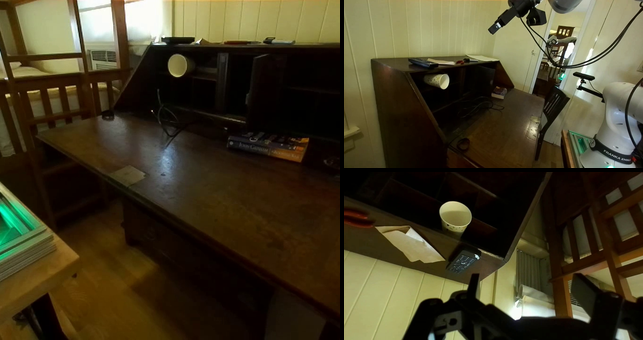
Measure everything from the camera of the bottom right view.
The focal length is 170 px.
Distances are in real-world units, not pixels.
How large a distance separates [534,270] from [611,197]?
0.588 meters

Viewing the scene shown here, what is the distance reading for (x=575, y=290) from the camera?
15.1 centimetres

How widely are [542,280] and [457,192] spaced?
2.564 feet

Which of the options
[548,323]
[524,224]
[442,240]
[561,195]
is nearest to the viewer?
[548,323]

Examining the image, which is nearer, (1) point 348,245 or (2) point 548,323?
(2) point 548,323

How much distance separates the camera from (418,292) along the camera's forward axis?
2.089 feet

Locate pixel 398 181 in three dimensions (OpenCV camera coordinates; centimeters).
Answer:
(-25.7, -20.2, 45.9)

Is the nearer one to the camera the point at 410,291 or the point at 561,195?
the point at 410,291

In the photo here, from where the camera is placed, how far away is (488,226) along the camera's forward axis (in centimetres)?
58.0

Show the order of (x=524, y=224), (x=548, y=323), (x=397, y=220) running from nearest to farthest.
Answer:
(x=548, y=323) → (x=397, y=220) → (x=524, y=224)

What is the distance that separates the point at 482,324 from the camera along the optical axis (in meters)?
0.091

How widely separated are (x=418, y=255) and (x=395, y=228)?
0.423ft

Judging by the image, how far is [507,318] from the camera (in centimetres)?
8.8

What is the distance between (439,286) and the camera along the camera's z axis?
687 mm

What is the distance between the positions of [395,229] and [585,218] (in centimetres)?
95.7

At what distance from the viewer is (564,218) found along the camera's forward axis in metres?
1.112

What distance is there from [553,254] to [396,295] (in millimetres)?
885

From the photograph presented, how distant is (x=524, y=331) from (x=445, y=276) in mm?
638

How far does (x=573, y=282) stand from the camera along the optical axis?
156 mm

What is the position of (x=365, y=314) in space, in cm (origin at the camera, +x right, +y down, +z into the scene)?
(-40.0, 18.0, 53.5)

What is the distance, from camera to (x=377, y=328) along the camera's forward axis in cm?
53.7

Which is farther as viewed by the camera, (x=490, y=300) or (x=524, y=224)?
(x=490, y=300)

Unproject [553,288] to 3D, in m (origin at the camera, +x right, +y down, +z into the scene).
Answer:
(0.356, 0.187, 1.022)
